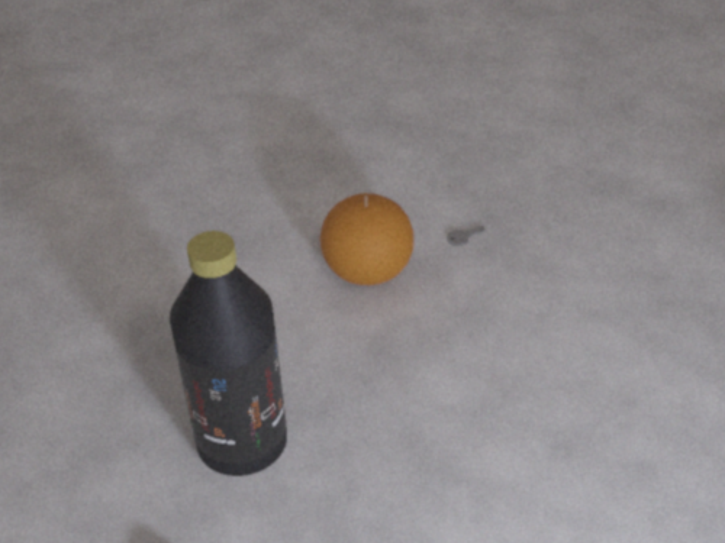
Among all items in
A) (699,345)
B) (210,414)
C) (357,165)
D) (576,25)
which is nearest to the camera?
(210,414)

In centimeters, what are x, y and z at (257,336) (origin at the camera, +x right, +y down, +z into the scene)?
(-6.8, 4.2, 69.9)

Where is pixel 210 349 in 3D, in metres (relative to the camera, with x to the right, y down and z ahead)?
(-0.097, 0.050, 0.691)

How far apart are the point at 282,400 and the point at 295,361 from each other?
0.314 ft

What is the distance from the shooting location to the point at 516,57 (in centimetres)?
119.1

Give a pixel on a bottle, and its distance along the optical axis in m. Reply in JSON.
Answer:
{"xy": [228, 361], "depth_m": 0.699}

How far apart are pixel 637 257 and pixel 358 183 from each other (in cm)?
27.3

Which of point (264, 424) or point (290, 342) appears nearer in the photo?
point (264, 424)

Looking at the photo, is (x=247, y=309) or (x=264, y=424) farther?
(x=264, y=424)

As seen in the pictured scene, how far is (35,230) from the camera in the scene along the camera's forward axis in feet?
3.25

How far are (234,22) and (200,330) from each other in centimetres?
65.7

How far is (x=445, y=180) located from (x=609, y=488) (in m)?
0.38

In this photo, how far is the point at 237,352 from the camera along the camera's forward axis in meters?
0.70

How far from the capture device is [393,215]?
0.89 m

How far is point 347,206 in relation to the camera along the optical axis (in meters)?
0.89

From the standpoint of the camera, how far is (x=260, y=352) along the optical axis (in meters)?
0.71

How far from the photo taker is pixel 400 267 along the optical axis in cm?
90.0

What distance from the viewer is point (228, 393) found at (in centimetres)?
72.0
